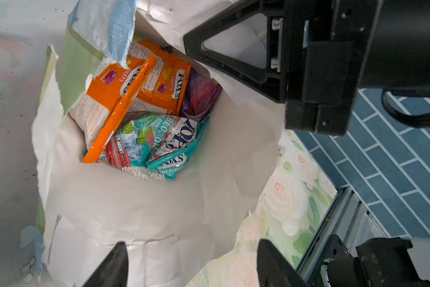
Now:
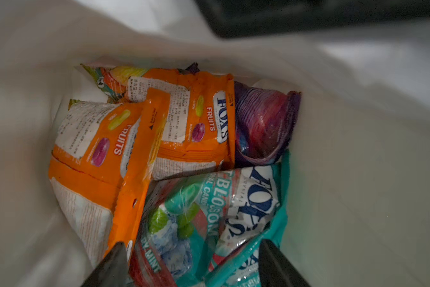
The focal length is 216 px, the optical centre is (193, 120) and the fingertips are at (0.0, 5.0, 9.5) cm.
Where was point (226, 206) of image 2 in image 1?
[167, 133]
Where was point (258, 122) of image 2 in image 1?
[197, 95]
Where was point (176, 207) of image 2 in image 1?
[140, 124]
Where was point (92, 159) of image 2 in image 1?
[104, 80]
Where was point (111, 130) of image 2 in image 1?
[119, 68]
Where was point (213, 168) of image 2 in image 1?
[165, 113]
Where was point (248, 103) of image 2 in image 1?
[195, 82]
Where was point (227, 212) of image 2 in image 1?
[167, 137]
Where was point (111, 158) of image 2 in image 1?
[117, 82]
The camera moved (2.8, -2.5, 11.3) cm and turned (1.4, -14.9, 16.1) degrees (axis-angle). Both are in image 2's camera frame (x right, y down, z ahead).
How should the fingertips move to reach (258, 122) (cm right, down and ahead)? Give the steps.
Match in image 1: (197, 95)
Lens distortion: small, but non-square pixels can throw off triangulation
Estimated depth ~ 16.4 cm
Right of the camera = (x - centre x) * depth / focal length = (258 - 193) * 16.4 / 216 = 4.9 cm
Down from the camera = (y - centre y) * depth / focal length = (122 - 120) * 16.4 / 216 = 0.2 cm
Offset = (right, down, depth) - fingertips = (4.9, 0.2, 16.4) - (0.0, 5.0, 9.5) = (4.9, -4.8, 6.9) cm
Between the fingers? no
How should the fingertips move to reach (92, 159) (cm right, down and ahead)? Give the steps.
Match in image 1: (104, 80)
Lens distortion: small
Without the rotation = (104, 80) rotated by (-1.4, 14.9, -16.1) degrees = (158, 105)
Disparity in x = 158 - 92 = 66 px
Pixels from centre = 158 - 193 = -35 px
Depth = (focal length * move right - pixels from centre * move ahead) / disparity = (216 * 2.8 - (-35) * 11.3) / 66 = (604.8 - (-395.5)) / 66 = 1000.3 / 66 = 15.2 cm
Right of the camera = (x - centre x) * depth / focal length = (92 - 193) * 15.2 / 216 = -7.1 cm
Down from the camera = (y - centre y) * depth / focal length = (159 - 120) * 15.2 / 216 = 2.7 cm
Offset = (right, down, depth) - fingertips = (-7.1, 2.7, 15.2) - (0.0, 5.0, 9.5) = (-7.1, -2.3, 5.7) cm
Between the fingers? no
